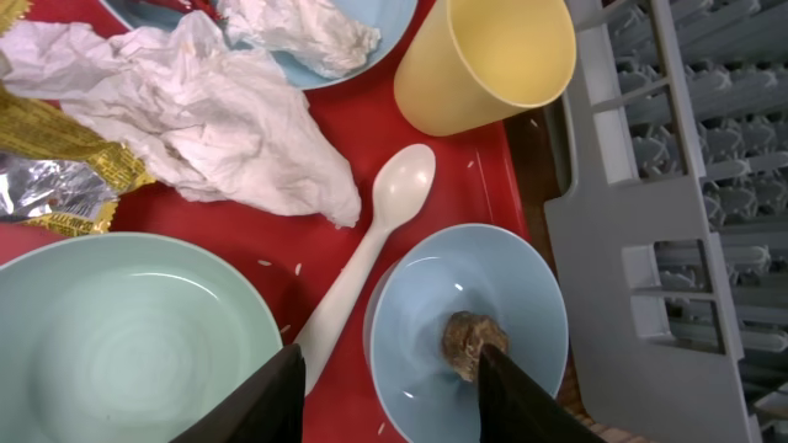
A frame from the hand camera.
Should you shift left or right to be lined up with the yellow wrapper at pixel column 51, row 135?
Should be left.

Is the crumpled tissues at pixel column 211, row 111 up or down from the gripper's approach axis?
To aim directly at the crumpled tissues at pixel column 211, row 111, the end effector must shift, in its own frame, up.

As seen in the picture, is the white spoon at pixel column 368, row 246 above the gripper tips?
Yes.

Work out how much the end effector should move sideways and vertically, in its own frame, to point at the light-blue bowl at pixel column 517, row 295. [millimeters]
To center the light-blue bowl at pixel column 517, row 295 on the tool axis, the gripper moves 75 millimeters to the right and 75 millimeters down.

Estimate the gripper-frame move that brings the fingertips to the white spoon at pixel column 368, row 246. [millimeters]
The fingertips will meet the white spoon at pixel column 368, row 246 after a gripper-frame move of 14 millimeters to the left, 38 millimeters down and 124 millimeters forward.

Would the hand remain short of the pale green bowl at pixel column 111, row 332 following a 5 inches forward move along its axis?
No

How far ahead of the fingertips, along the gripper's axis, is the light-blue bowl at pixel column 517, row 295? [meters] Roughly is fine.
Approx. 0.13 meters.

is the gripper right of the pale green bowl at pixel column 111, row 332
Yes

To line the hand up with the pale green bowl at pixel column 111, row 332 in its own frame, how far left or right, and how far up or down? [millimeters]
To center the pale green bowl at pixel column 111, row 332 on the tool axis, the gripper moves 127 millimeters to the left and 51 millimeters down.

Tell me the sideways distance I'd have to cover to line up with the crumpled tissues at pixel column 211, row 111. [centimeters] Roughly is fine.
Roughly 8 centimeters to the left for the crumpled tissues at pixel column 211, row 111.

